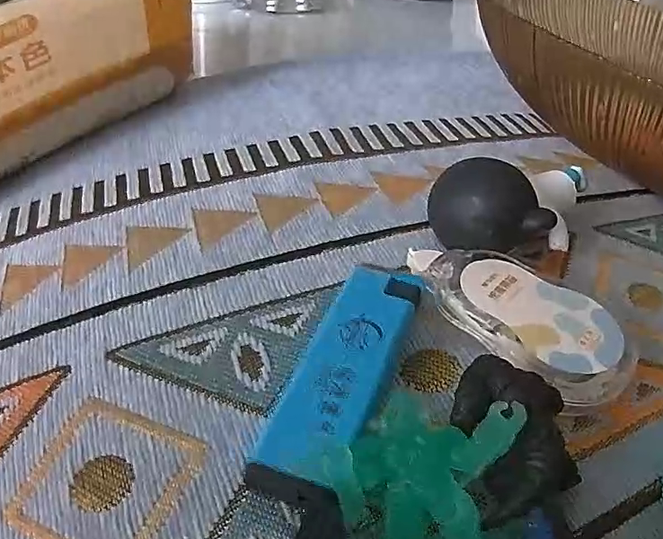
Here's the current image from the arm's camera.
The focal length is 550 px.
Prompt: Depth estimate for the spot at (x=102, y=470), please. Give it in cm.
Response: 13.1 cm

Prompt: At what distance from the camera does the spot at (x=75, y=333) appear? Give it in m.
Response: 0.168 m

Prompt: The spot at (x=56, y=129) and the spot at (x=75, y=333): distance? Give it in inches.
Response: 5.2 in

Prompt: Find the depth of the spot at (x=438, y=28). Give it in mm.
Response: 450 mm

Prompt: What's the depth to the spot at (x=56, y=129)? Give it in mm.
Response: 246 mm

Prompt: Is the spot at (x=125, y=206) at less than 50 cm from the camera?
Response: yes

